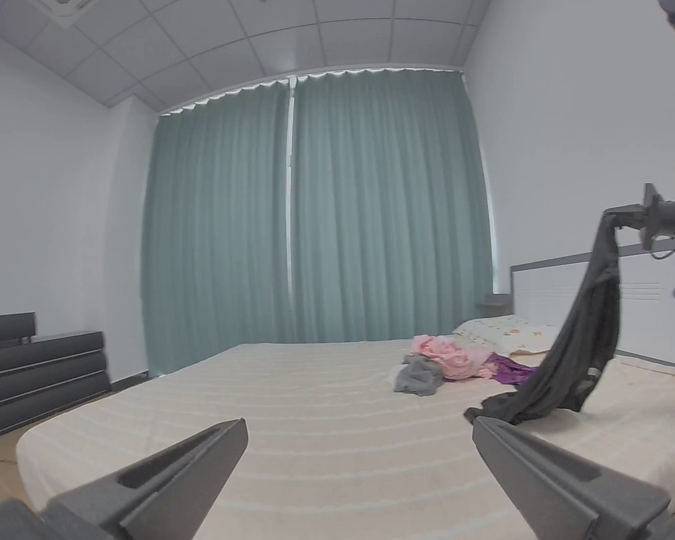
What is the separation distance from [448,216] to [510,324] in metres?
1.081

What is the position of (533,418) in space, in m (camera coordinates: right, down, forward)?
(0.438, 0.325, 0.400)

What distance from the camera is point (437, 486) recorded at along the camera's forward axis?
292 mm

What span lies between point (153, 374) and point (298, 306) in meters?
1.785

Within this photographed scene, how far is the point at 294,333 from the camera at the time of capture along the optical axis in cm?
198.2

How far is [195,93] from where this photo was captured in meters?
2.246

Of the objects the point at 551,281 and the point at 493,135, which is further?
the point at 493,135

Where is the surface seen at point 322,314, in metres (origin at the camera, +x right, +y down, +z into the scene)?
(-0.124, 0.355, 1.981)

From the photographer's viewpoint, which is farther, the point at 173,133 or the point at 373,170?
the point at 173,133

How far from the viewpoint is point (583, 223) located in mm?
864

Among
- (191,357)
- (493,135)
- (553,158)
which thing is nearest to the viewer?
(553,158)

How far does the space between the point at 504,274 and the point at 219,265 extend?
7.724 ft

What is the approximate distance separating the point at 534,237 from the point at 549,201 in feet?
0.840

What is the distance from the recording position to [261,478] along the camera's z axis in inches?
13.67

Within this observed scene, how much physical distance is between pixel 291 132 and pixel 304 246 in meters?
1.078

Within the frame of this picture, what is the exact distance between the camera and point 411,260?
1943mm

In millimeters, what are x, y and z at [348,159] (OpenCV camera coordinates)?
(85, -938, 2072)

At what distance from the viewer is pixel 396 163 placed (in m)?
2.026

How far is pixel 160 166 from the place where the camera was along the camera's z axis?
2.328m

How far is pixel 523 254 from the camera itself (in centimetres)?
142.2

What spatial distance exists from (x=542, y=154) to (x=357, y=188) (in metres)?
1.359

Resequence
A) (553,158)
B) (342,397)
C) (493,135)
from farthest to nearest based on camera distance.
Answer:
(493,135) → (553,158) → (342,397)

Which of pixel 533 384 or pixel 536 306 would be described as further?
pixel 536 306
